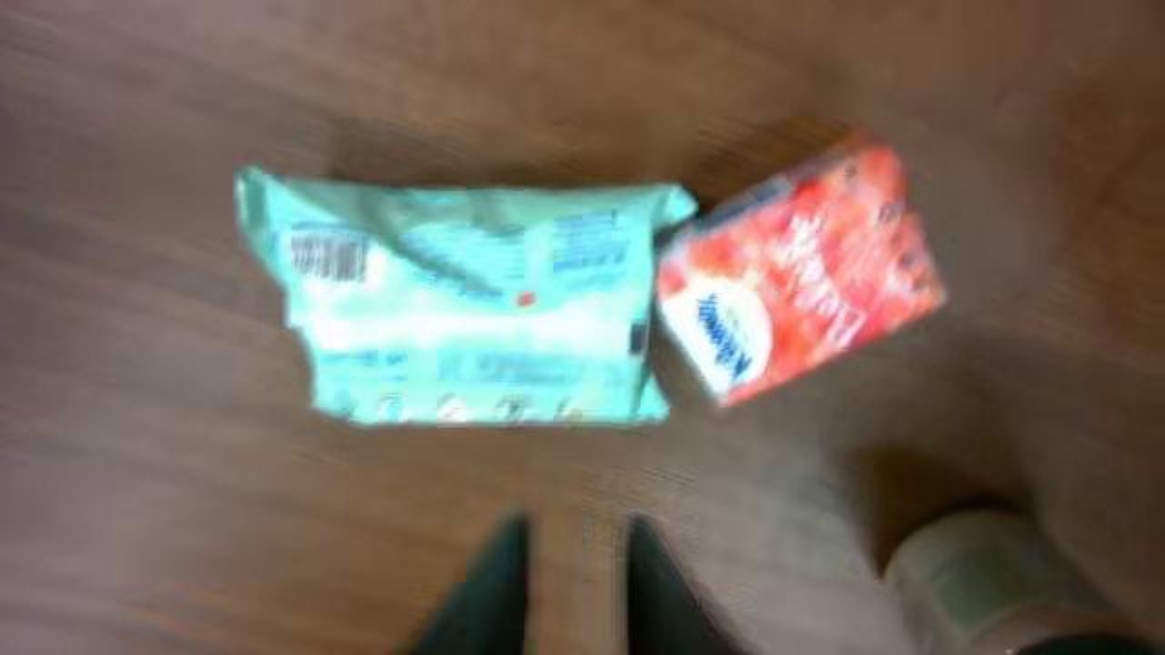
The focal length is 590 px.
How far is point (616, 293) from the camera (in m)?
0.162
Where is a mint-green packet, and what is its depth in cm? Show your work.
Position in the image: (470, 295)
Edge pixels: (283, 294), (651, 309)
Size in the image = √((651 − 283)² + (309 − 294)²) = 368 px
Actual size ≈ 10.1 cm
Distance from the camera = focal length × actual size ÷ size in the image = 590 × 10.1 ÷ 368 = 16.2 cm
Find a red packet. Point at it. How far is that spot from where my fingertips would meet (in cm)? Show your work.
Where the fingertips would meet: pixel (575, 542), depth ≈ 9.5 cm
Red packet: pixel (801, 270), depth ≈ 16.6 cm
Forward = object depth − fingertip depth = 16.6 − 9.5 = 7.1 cm
Right of the fingertips ≈ 6.4 cm
Down from the fingertips ≈ -5.1 cm
Total distance = √(forward² + right² + down²) = √(7.1² + 6.4² + (-5.1)²) = 10.8 cm
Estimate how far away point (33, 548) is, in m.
0.249
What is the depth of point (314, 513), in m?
0.240
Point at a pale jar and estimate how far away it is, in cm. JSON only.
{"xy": [974, 583], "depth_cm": 20.8}
